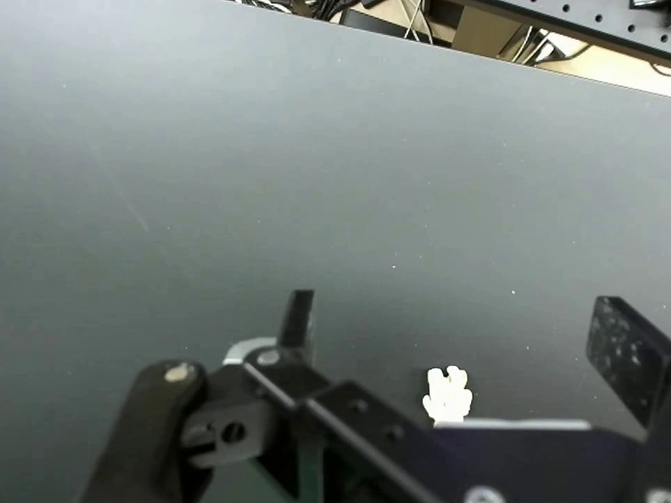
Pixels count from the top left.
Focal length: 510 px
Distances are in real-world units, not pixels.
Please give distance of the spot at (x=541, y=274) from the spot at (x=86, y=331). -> 49.1 cm
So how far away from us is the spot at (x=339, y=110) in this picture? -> 50.2 cm
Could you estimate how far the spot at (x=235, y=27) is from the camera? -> 50.3 cm
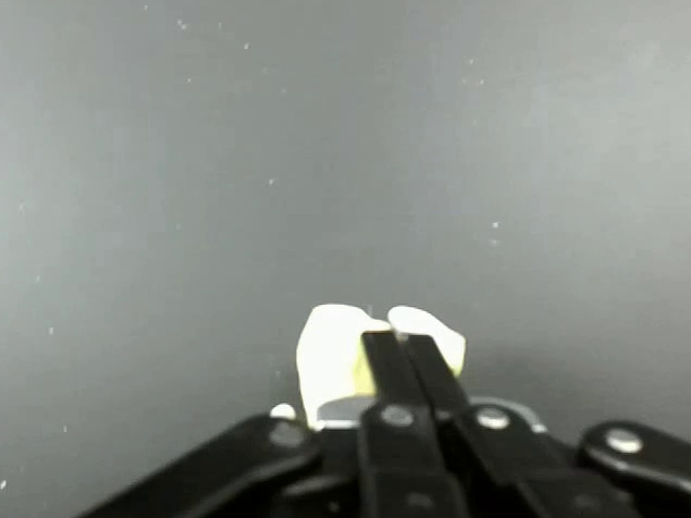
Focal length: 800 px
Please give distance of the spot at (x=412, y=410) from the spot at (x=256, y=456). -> 3.0 cm
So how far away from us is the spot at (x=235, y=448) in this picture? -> 11.4 cm
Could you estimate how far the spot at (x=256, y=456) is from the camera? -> 11.3 cm
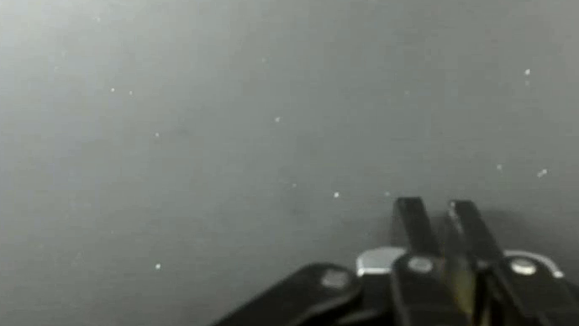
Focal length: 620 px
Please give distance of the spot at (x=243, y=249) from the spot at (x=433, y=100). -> 7.6 cm
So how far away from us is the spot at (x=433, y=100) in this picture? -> 18.2 cm
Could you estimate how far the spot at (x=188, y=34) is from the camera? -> 20.1 cm
